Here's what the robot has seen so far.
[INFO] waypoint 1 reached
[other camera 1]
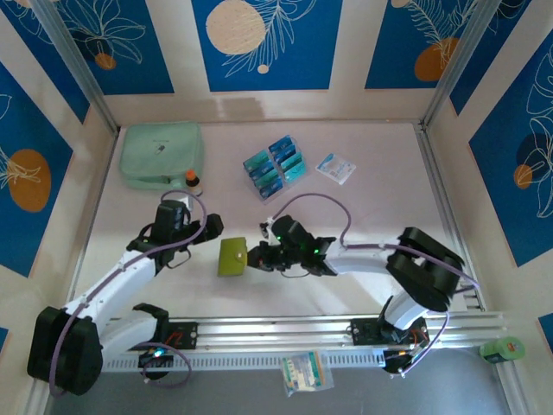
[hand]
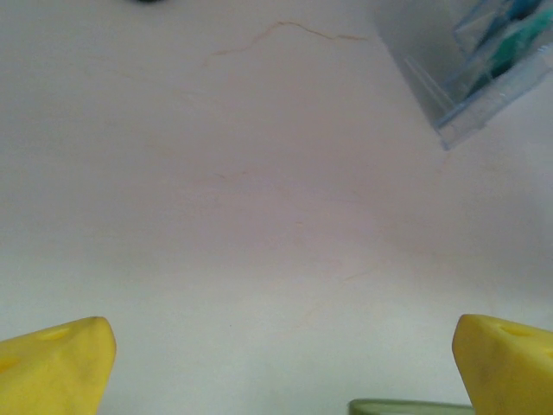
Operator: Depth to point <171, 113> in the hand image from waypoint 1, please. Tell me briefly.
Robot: 0.178 m, roughly.
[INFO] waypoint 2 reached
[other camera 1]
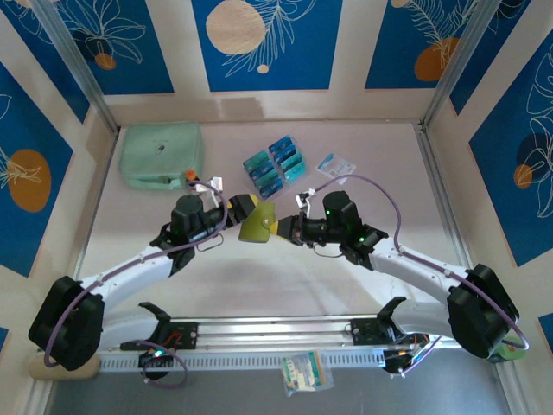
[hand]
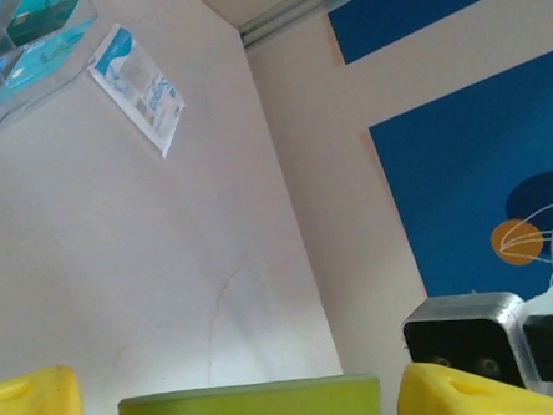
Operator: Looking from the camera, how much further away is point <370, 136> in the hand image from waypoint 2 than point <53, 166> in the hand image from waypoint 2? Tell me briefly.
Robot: Just about 0.458 m.
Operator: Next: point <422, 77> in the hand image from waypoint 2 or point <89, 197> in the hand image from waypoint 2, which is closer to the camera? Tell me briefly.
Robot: That's point <89, 197> in the hand image from waypoint 2.
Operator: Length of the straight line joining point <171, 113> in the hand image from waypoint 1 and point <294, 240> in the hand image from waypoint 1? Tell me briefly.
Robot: Somewhere around 0.096 m.
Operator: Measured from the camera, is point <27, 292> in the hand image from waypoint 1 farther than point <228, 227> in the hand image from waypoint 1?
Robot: no
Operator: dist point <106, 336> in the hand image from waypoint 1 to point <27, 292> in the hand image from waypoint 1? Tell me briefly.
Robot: The distance is about 0.075 m.
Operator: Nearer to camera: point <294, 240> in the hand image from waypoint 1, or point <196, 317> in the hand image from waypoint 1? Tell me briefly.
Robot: Point <196, 317> in the hand image from waypoint 1, I think.
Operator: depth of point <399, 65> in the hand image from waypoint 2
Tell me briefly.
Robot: Around 0.771 m.
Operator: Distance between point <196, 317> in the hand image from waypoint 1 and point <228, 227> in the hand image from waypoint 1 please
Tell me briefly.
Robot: Around 0.048 m.
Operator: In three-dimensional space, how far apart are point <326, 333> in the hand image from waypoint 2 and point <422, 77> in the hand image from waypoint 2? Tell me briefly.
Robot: 0.404 m
